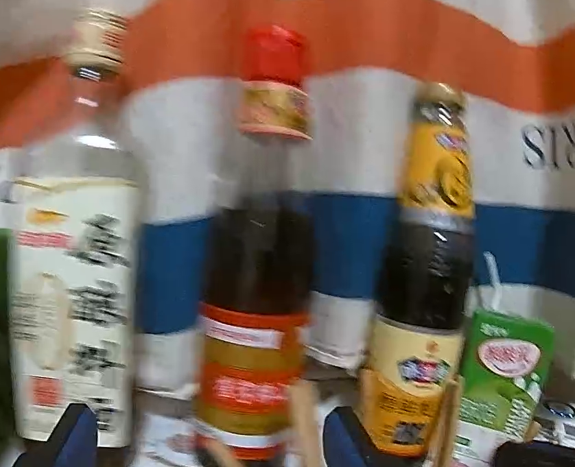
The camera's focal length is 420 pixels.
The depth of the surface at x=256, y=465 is 21.5 centimetres.
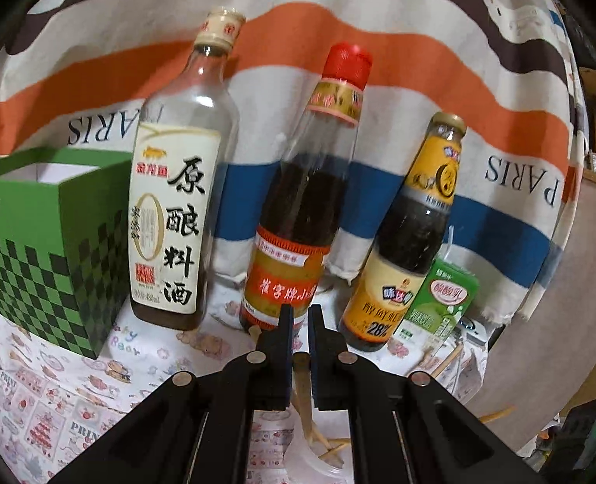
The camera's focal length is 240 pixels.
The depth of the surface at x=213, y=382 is 6.8 centimetres.
